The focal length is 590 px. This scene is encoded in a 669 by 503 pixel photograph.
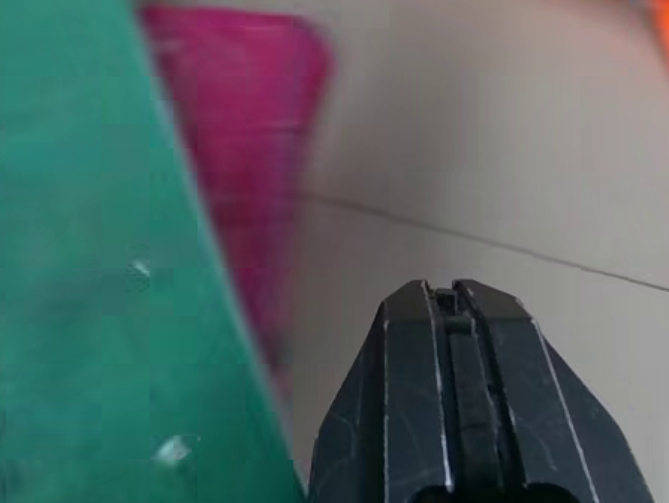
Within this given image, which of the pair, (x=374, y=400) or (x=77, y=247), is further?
(x=77, y=247)

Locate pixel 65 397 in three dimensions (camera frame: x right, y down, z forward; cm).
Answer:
(-3.8, 2.1, 8.6)

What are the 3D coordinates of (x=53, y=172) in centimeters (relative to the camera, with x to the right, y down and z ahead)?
(-4.5, -1.3, 9.8)

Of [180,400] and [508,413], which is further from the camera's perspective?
[180,400]

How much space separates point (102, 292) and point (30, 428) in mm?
21

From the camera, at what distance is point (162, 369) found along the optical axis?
0.09 metres

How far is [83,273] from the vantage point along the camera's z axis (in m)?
0.09

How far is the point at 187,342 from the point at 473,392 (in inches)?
1.76

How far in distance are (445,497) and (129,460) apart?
4.6cm

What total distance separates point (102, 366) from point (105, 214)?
0.02 meters

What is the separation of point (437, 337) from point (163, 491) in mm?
43

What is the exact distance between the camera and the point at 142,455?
0.08 m

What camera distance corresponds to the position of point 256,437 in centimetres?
8.3

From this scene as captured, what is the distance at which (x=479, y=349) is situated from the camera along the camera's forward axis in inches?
2.75

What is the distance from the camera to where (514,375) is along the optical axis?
0.07m

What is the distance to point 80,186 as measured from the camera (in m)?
0.10

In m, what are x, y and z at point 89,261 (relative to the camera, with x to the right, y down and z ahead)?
(-0.037, 0.001, 0.093)

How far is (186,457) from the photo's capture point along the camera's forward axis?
0.08 m

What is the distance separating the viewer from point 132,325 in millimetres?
89

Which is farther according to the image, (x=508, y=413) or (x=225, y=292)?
(x=225, y=292)
